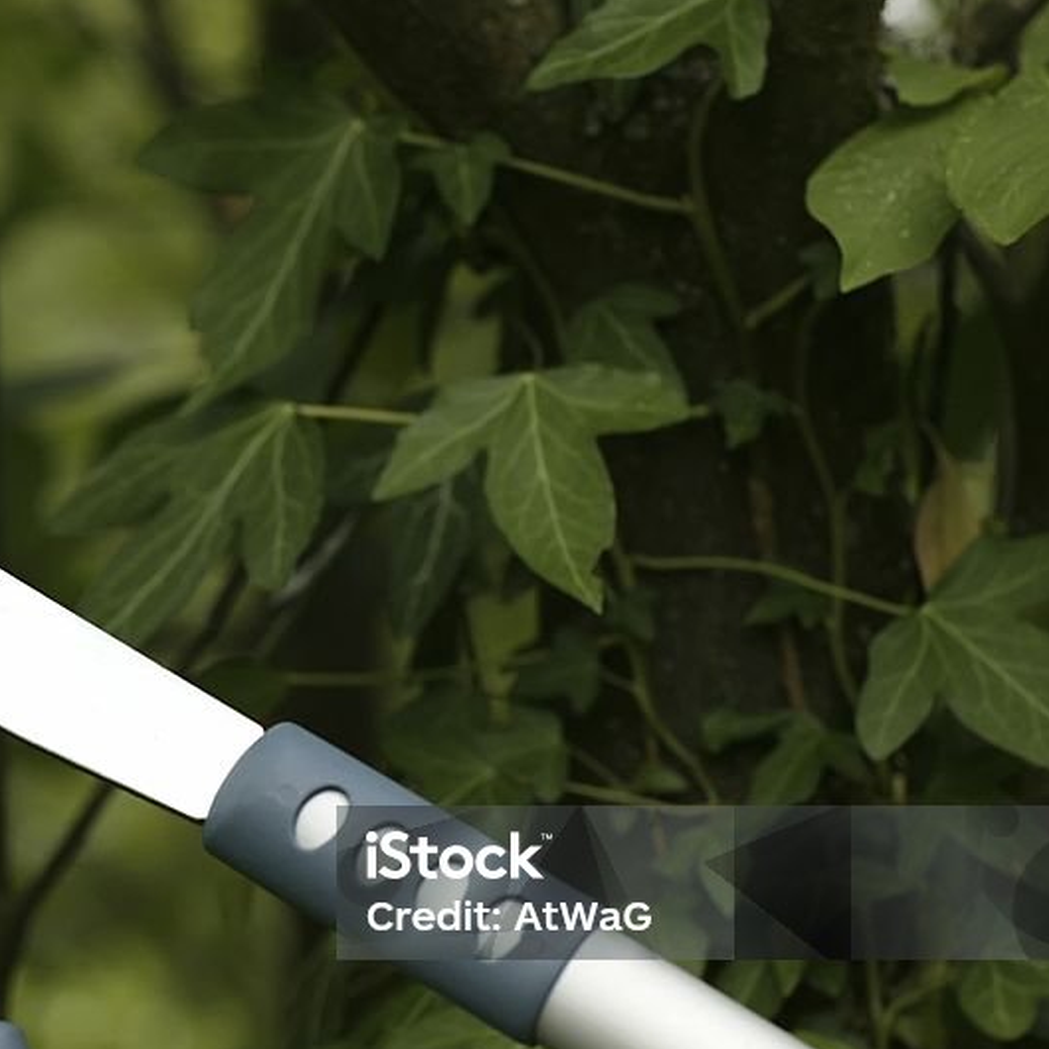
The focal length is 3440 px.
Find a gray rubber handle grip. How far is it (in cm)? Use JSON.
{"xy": [315, 871], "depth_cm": 76.5}
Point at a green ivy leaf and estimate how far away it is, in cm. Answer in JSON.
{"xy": [537, 458], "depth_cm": 87.3}
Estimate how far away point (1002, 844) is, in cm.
91.6
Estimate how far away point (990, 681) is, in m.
0.882
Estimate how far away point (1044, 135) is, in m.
0.825
